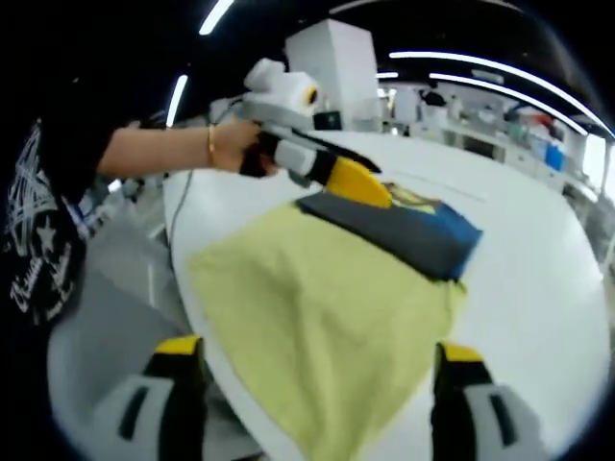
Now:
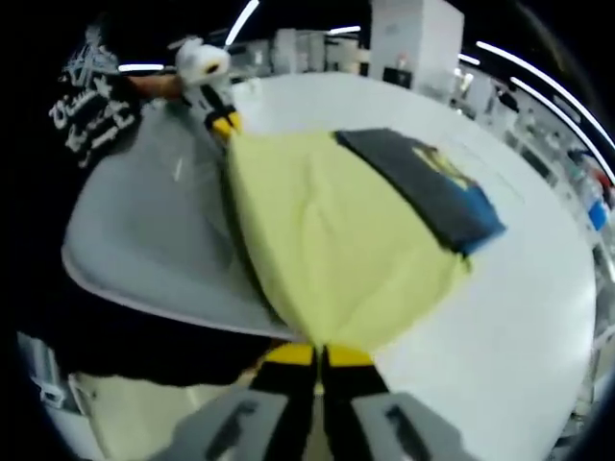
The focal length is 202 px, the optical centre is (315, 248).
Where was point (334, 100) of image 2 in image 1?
hidden
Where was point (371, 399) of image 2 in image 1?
on the gripper
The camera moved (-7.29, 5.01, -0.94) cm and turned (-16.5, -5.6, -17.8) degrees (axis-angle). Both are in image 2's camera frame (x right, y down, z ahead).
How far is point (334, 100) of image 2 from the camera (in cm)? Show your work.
Match in image 1: hidden, so can't triangulate
Depth ≈ 56.4 cm
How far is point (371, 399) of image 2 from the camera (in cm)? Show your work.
Match in image 1: it moves with the camera, so can't triangulate
Depth ≈ 5.6 cm
